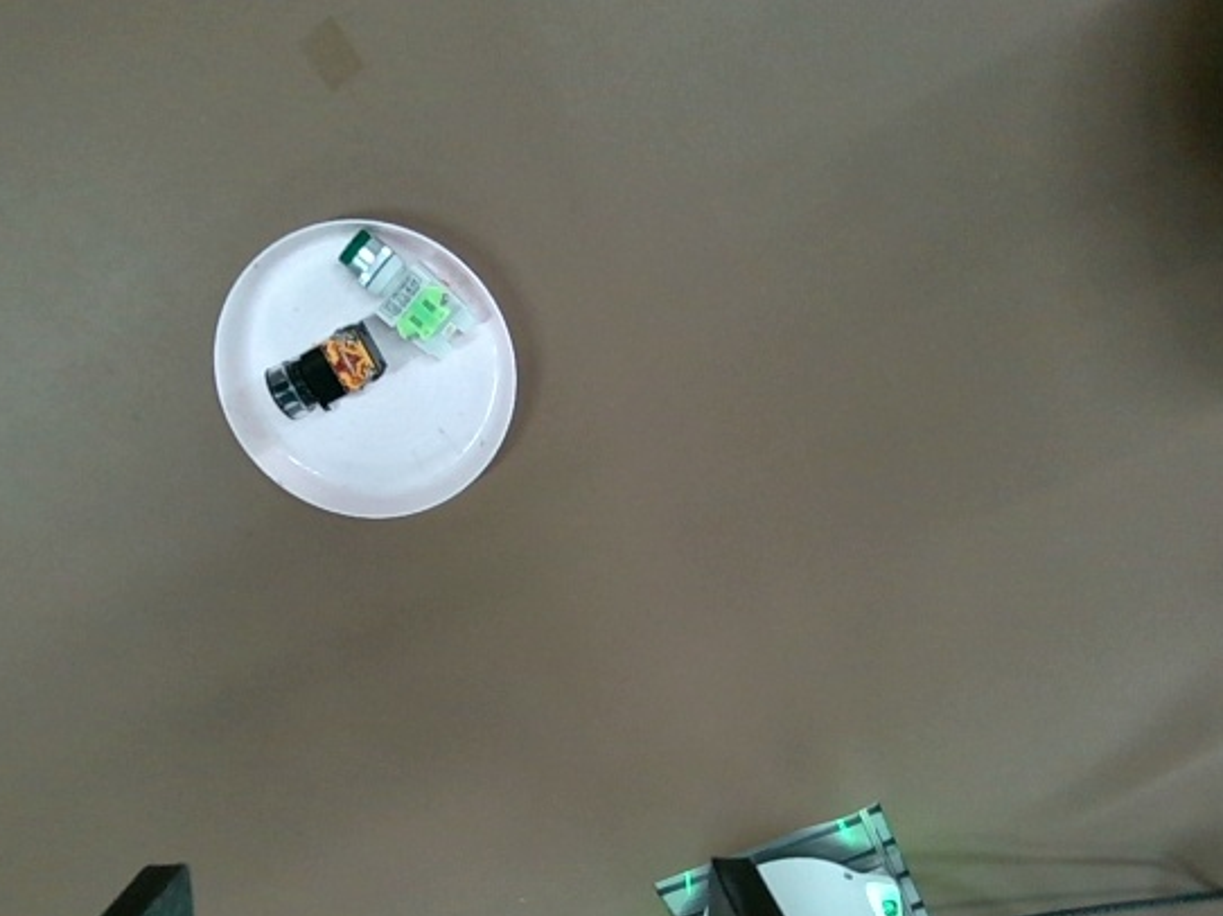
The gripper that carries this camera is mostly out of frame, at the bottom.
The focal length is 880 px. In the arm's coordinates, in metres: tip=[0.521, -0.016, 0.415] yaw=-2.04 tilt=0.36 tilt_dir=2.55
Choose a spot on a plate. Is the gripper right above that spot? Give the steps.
Plate: at (398, 447)
Spot straight below the gripper: (523, 356)
Gap right in the image ≈ -0.082 m
Gap up in the image ≈ -0.057 m
Image right, in the arm's axes = (cos(yaw), sin(yaw)) = (cos(-2.04), sin(-2.04)) = (-0.452, -0.892)
Image up, in the arm's axes = (-sin(yaw), cos(yaw)) = (0.892, -0.452)
Move = gap right × image right + gap up × image up = -0.082 × (-0.452, -0.892) + (-0.057) × (0.892, -0.452) = (-0.014, 0.099) m
New position = tip + move = (0.521, -0.016) + (-0.014, 0.099) = (0.507, 0.083) m
Distance to move = √((-0.014)² + 0.099²) = 0.100 m
Lined up (within 0.02 m)? 0.100 ≥ 0.02, so no
